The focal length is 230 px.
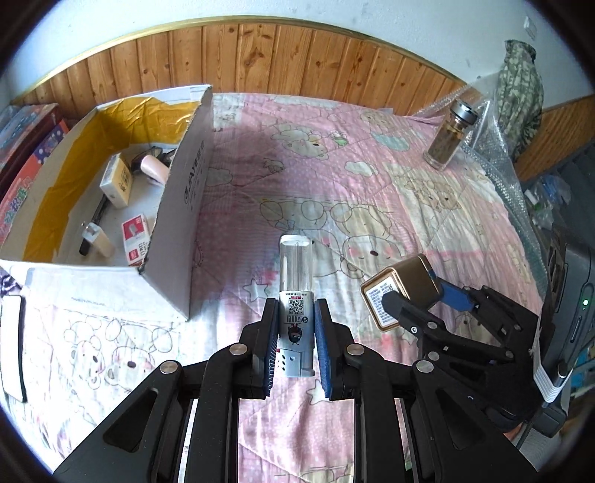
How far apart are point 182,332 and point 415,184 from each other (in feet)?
1.507

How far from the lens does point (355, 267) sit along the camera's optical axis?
0.907ft

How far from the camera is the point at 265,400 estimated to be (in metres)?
0.180

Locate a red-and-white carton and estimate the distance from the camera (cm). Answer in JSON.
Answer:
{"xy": [136, 238], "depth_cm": 23.2}

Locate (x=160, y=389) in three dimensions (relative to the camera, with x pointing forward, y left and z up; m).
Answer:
(0.053, 0.043, -0.046)

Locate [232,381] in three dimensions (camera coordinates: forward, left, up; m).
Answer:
(0.063, 0.020, -0.044)

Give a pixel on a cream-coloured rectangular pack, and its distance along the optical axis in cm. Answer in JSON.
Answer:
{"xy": [118, 180], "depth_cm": 24.2}

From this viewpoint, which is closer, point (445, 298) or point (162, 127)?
point (445, 298)

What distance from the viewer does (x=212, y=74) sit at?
0.452 metres

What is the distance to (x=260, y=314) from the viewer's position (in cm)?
22.8

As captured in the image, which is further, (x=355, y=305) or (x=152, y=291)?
(x=355, y=305)

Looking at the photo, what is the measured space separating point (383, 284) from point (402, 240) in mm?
175

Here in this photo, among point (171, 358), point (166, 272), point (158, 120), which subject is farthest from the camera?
point (158, 120)

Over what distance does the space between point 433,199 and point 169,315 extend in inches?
18.48

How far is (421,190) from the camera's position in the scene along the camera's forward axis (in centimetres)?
39.3

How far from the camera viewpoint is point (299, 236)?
13.9cm

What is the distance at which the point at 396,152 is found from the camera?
1.497 ft

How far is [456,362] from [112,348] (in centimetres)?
30.0

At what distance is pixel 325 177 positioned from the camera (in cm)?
35.9

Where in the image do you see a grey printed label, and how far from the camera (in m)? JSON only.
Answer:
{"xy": [296, 319], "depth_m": 0.115}
